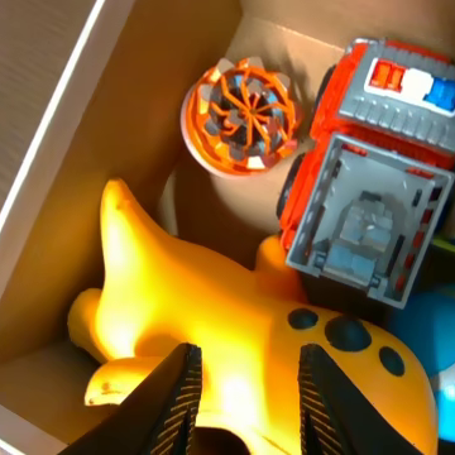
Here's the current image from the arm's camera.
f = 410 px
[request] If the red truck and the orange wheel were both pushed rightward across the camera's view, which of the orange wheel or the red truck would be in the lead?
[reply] the red truck
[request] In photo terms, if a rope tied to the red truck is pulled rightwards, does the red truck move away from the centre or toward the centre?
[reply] away from the centre
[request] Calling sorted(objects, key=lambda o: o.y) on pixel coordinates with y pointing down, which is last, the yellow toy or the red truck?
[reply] the yellow toy
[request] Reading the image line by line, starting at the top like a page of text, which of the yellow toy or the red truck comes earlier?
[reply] the red truck
